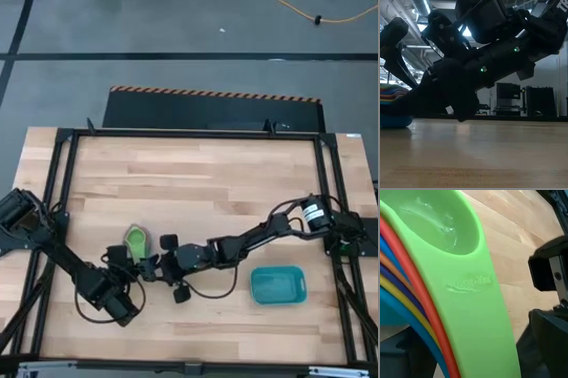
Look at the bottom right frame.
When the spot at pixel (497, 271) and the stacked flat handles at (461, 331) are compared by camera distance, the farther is the spot at pixel (497, 271).
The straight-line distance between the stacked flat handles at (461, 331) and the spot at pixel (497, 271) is 0.168 metres.
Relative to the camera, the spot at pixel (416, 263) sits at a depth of 0.063 metres.
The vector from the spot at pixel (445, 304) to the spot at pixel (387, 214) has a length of 0.040 metres.
